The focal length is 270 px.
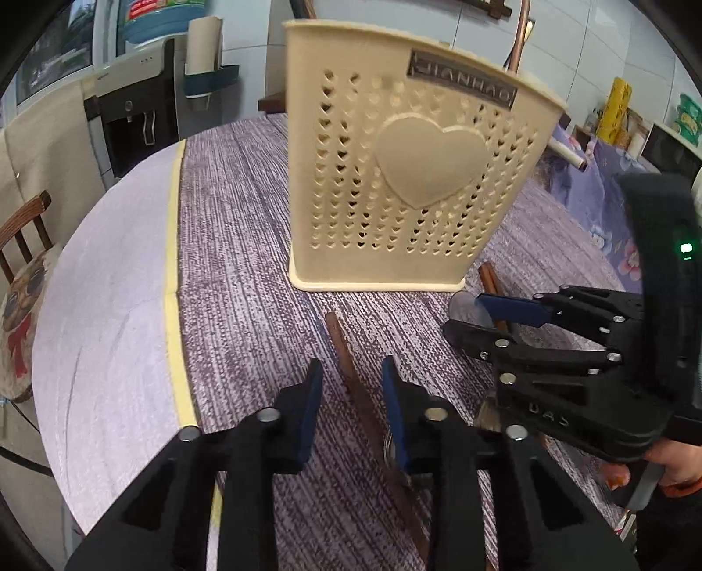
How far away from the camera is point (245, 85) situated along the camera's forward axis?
1.961 ft

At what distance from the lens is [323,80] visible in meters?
0.077

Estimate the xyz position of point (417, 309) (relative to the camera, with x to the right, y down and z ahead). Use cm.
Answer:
(4.4, 1.0, 17.8)

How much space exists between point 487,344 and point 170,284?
0.685ft

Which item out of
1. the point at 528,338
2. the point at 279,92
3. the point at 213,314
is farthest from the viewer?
the point at 279,92

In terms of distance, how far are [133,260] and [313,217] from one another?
168 mm

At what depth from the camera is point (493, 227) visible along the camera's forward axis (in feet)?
0.484

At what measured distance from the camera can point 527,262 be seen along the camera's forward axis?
0.776ft

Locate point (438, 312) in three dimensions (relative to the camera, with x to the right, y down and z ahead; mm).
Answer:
(60, 12, 179)

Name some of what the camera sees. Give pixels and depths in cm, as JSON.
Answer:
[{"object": "single dark brown wooden chopstick", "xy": [346, 364], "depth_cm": 14.6}]

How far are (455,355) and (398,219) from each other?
0.297 ft

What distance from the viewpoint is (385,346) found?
6.19 inches

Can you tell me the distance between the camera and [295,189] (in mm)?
119

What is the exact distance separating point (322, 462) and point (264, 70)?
911 mm

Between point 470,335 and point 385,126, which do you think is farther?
point 470,335

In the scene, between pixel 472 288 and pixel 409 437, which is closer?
pixel 409 437

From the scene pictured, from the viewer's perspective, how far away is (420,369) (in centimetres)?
15.0

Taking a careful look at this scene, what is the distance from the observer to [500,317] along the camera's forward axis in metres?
0.167
